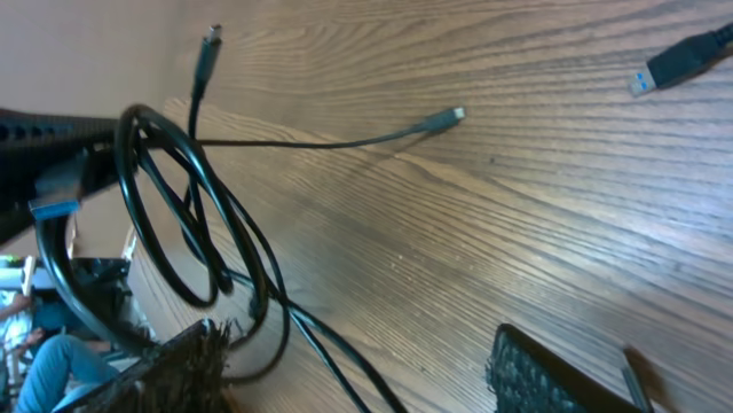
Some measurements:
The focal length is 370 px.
How much distance separates the camera from the point at (x=431, y=305)?
A: 1.128 m
B: 2.221 m
C: 0.572 m
D: 0.291 m
D

Tell me if the point at (x=155, y=213) is farther away than the point at (x=704, y=249).
A: No
B: Yes
B

Give me the range from the camera to the point at (x=600, y=180).
A: 0.021 m
B: 0.046 m
C: 0.101 m
D: 0.221 m
D

camera to the point at (x=87, y=33) distance pls
A: 0.689 m
B: 0.353 m
A

What distance separates the point at (x=601, y=272) from the camera?
A: 0.215 m
B: 0.473 m
A

Could you tell me how far apart the point at (x=704, y=249) and the point at (x=601, y=272) really are?
A: 0.010 m
B: 0.047 m
C: 0.022 m
B

Can you measure the point at (x=600, y=180) to the point at (x=628, y=65)?
A: 0.069 m
B: 0.007 m
C: 0.015 m
D: 0.032 m
A

What's the range from the camera to the point at (x=628, y=65)?
A: 0.902 m
B: 0.443 m
C: 0.217 m
C

